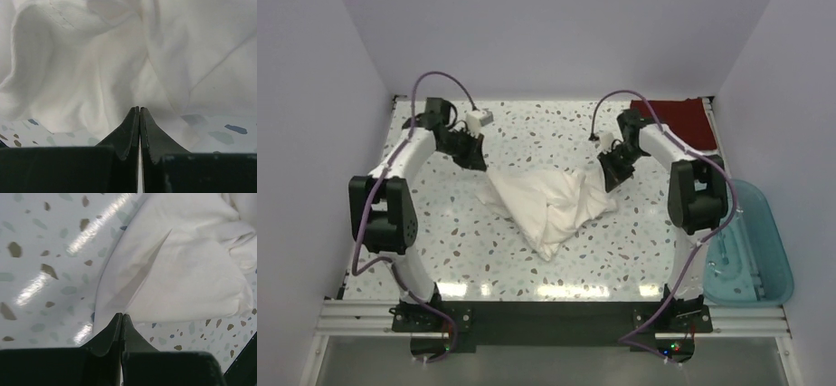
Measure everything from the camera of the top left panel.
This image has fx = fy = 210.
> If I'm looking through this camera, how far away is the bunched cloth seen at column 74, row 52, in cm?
13.6 cm or so.
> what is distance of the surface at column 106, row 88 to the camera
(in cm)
I'd estimate 14.5 cm.
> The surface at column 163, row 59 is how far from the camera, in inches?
Depth: 5.5 in.
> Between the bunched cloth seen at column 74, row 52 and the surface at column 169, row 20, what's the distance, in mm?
approx 64 mm
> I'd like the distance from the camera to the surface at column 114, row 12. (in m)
Roughly 0.101 m.
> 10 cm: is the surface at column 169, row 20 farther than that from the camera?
Yes.
